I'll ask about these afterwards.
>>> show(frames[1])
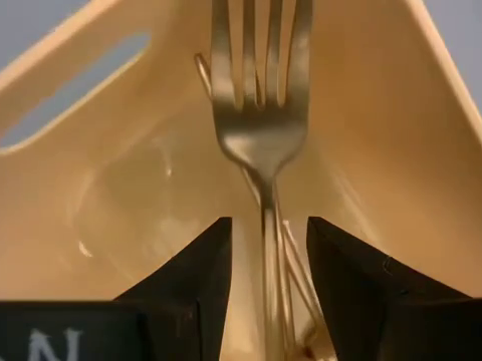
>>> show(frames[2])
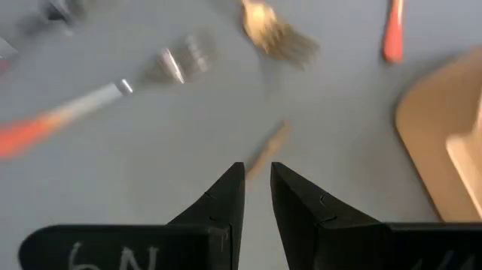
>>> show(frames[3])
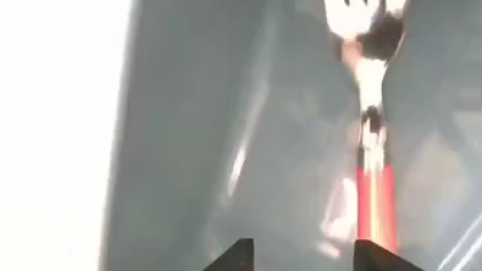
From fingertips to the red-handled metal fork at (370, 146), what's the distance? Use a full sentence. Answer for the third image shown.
The straight-line distance between the gripper tips and the red-handled metal fork at (370, 146) is 2.8 inches.
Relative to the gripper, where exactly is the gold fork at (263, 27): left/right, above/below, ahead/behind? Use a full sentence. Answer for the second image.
Relative to the gripper's fingertips, the gold fork at (263, 27) is positioned 0.3 inches right, 2.5 inches up and 4.2 inches forward.
